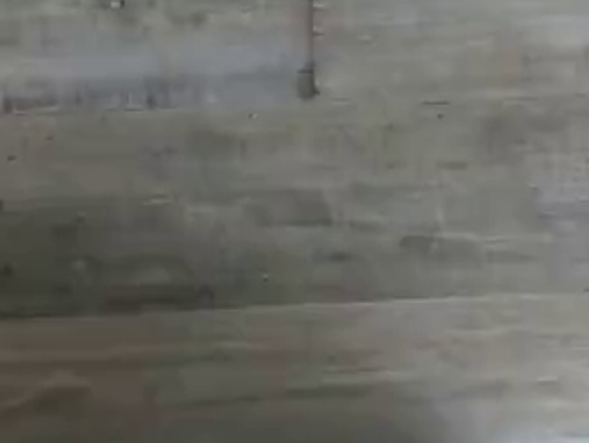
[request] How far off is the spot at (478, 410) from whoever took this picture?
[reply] 92.6 centimetres
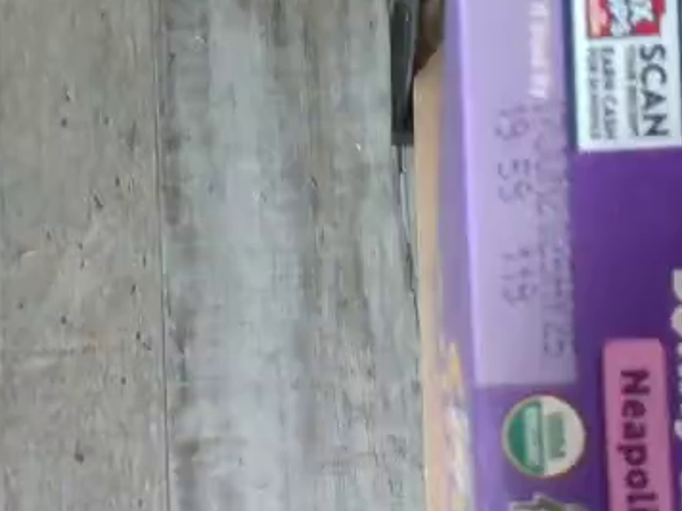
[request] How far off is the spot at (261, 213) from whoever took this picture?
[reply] 41.7 centimetres
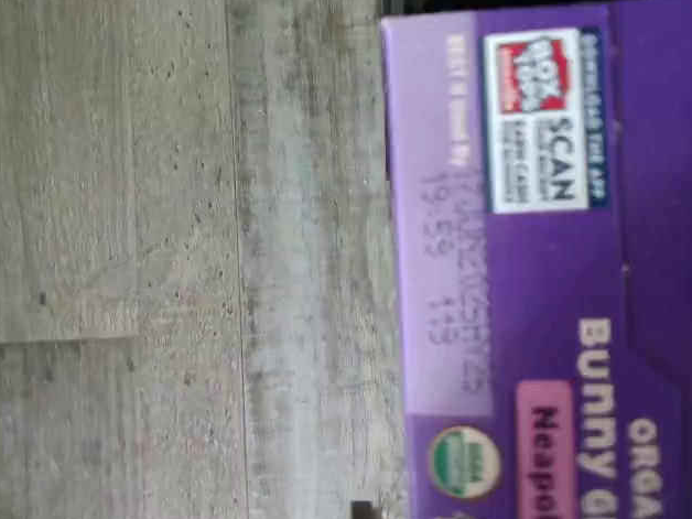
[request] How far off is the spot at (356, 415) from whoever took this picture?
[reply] 36.4 centimetres
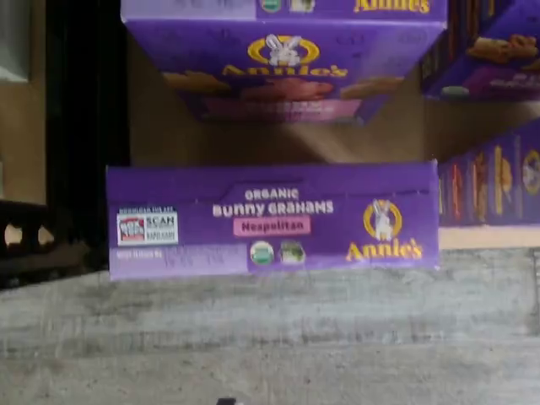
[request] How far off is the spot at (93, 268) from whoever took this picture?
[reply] 27.1 centimetres
